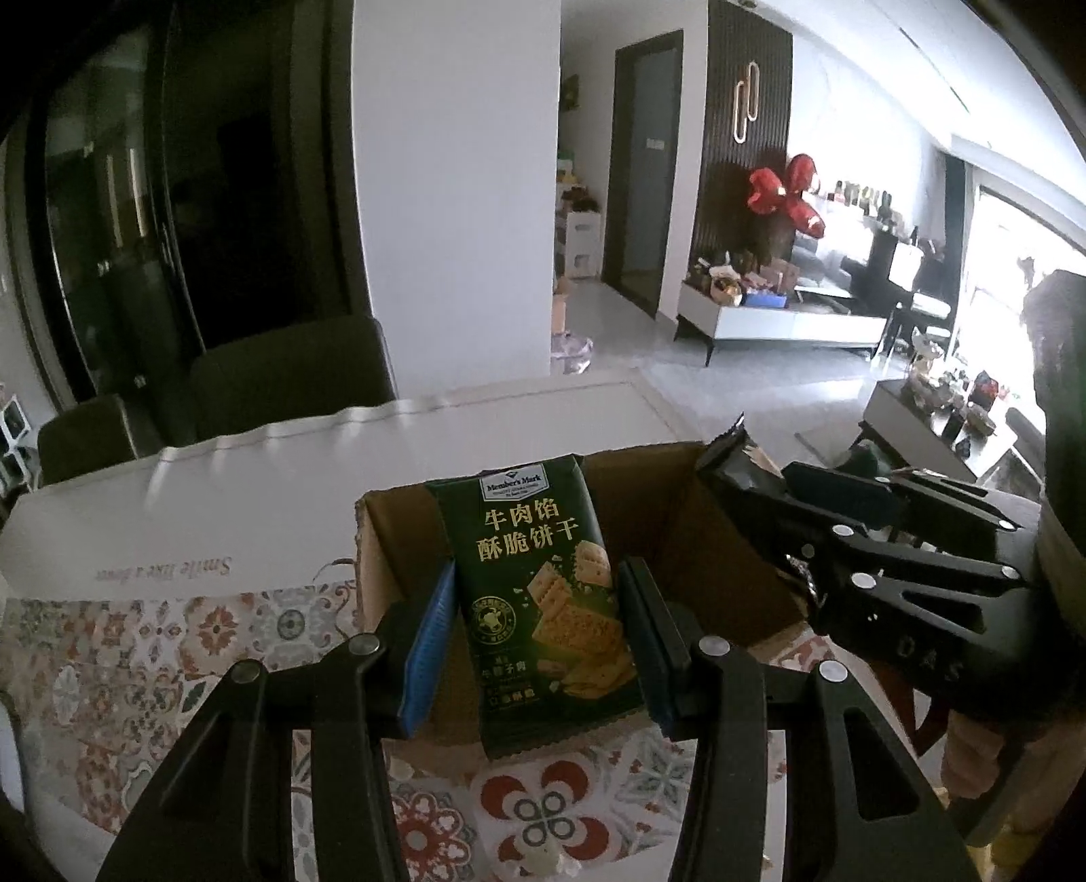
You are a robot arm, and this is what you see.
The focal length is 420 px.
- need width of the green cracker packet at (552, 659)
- 4.3 cm
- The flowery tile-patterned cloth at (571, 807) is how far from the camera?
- 21.6 cm
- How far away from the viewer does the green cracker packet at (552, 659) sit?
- 10.4 cm
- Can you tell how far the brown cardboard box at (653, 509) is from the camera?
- 30.5 cm
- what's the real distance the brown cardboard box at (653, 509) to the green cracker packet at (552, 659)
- 21.8 cm
